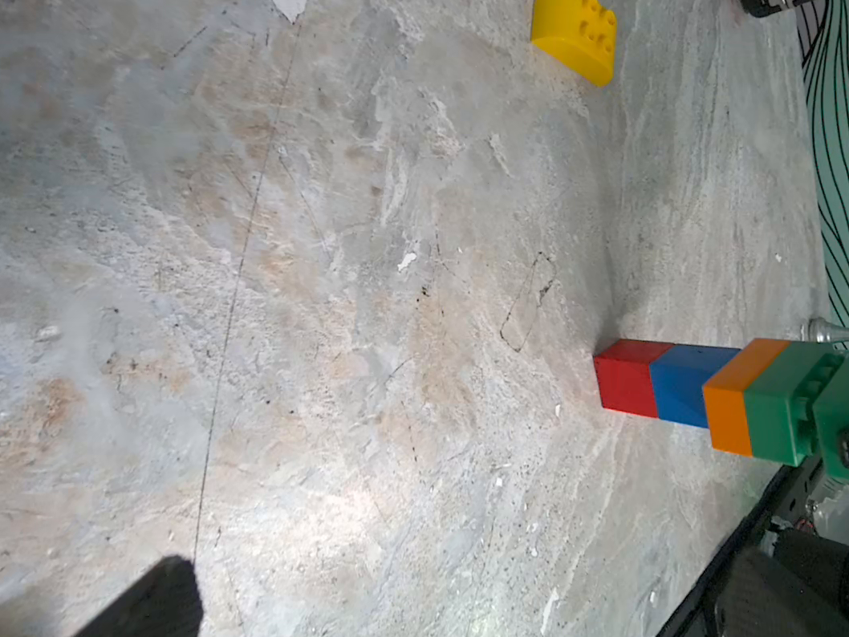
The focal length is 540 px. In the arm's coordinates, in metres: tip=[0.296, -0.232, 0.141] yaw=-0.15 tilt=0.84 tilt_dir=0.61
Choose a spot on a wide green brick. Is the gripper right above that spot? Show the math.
Wide green brick: pixel (780, 421)
Where the gripper would land: (235, 434)
Error right in the picture ≈ 0.202 m
Error up in the picture ≈ -0.005 m (measured in the arm's xy plane; from this camera angle, the point appears above the landing spot)
Picture right, in the arm's axes = (cos(yaw), sin(yaw)) = (cos(-0.15), sin(-0.15)) = (0.989, -0.149)
Picture up, in the arm's axes = (-sin(yaw), cos(yaw)) = (0.149, 0.989)
Move = error right · picture right + error up · picture up = 0.202 · (0.989, -0.149) + (-0.005) · (0.149, 0.989) = (0.199, -0.035) m
Goal = tip + move = (0.296, -0.232) + (0.199, -0.035) = (0.495, -0.267) m
Distance to move = √(0.199² + (-0.035)²) = 0.202 m
Lined up (within 0.02 m)? 0.202 ≥ 0.02, so no
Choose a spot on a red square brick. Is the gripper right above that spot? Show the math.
Red square brick: pixel (625, 384)
Where the gripper would land: (235, 434)
Error right in the picture ≈ 0.218 m
Error up in the picture ≈ -0.001 m
Picture right, in the arm's axes = (cos(yaw), sin(yaw)) = (cos(-0.15), sin(-0.15)) = (0.989, -0.149)
Picture up, in the arm's axes = (-sin(yaw), cos(yaw)) = (0.149, 0.989)
Move = error right · picture right + error up · picture up = 0.218 · (0.989, -0.149) + (-0.001) · (0.149, 0.989) = (0.215, -0.033) m
Goal = tip + move = (0.296, -0.232) + (0.215, -0.033) = (0.511, -0.265) m
Distance to move = √(0.215² + (-0.033)²) = 0.218 m
Lined up (within 0.02 m)? 0.218 ≥ 0.02, so no
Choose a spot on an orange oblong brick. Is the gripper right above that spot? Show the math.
Orange oblong brick: pixel (726, 387)
Where the gripper would land: (235, 434)
Error right in the picture ≈ 0.200 m
Error up in the picture ≈ 0.007 m
Picture right, in the arm's axes = (cos(yaw), sin(yaw)) = (cos(-0.15), sin(-0.15)) = (0.989, -0.149)
Picture up, in the arm's axes = (-sin(yaw), cos(yaw)) = (0.149, 0.989)
Move = error right · picture right + error up · picture up = 0.200 · (0.989, -0.149) + 0.007 · (0.149, 0.989) = (0.199, -0.023) m
Goal = tip + move = (0.296, -0.232) + (0.199, -0.023) = (0.495, -0.255) m
Distance to move = √(0.199² + (-0.023)²) = 0.200 m
Lined up (within 0.02 m)? 0.200 ≥ 0.02, so no
